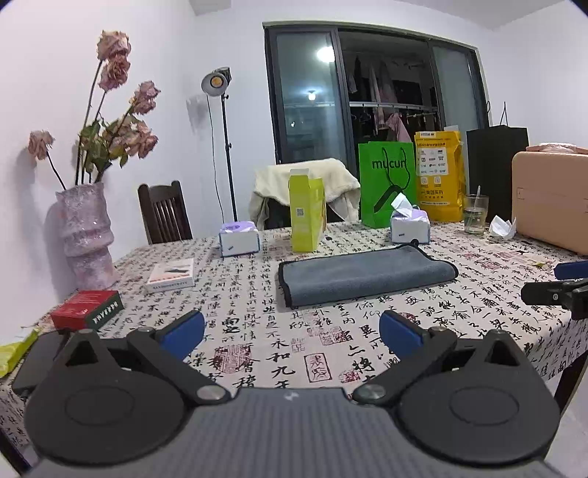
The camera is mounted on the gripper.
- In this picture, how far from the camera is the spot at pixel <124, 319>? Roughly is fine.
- 38 cm.
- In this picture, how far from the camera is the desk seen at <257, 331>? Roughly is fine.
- 34 cm.
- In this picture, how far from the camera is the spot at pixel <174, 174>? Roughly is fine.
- 138 cm.
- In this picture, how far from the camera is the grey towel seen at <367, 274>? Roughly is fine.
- 43 cm.
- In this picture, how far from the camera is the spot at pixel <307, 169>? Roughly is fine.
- 161 cm.
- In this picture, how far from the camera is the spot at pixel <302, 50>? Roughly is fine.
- 200 cm.
